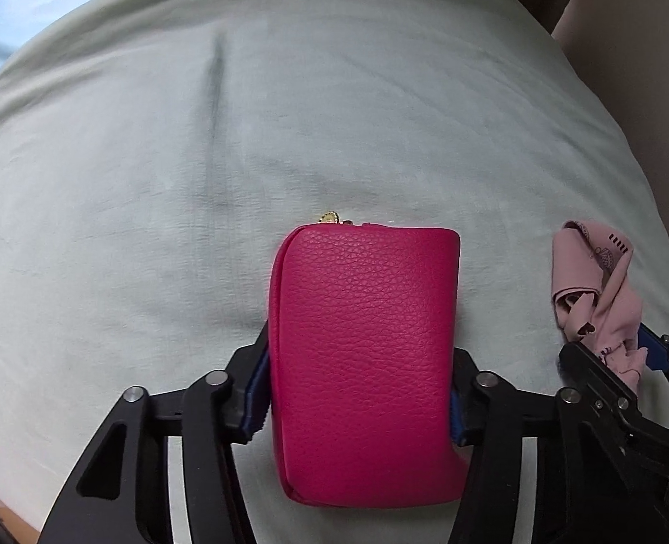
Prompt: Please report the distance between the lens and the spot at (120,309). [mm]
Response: 97

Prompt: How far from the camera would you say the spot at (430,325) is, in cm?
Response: 7

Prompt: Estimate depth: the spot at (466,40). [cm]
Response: 17

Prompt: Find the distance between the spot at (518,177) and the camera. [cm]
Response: 13

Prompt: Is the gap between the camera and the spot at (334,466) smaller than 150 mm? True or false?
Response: True.

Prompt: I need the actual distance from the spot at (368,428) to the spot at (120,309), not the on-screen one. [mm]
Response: 103

